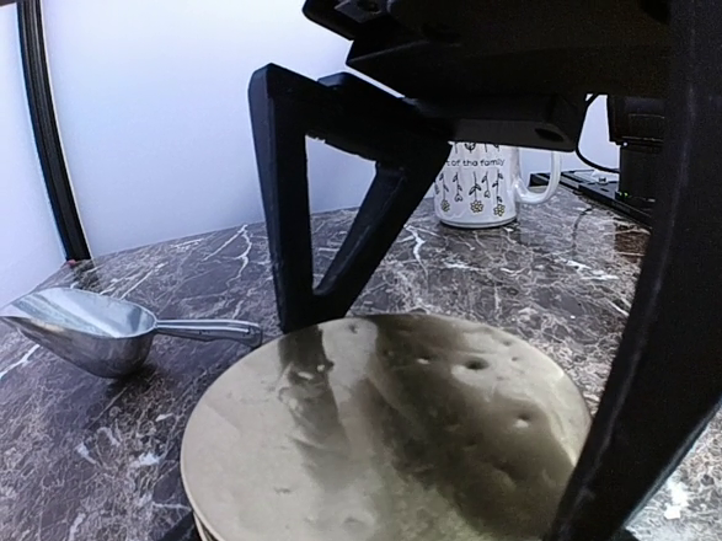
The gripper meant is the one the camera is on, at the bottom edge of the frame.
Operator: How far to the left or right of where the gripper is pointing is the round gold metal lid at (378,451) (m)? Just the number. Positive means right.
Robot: -0.003
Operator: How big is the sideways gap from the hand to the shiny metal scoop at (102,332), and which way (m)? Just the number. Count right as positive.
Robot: -0.157
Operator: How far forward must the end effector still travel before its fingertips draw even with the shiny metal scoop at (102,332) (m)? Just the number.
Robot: 0.108
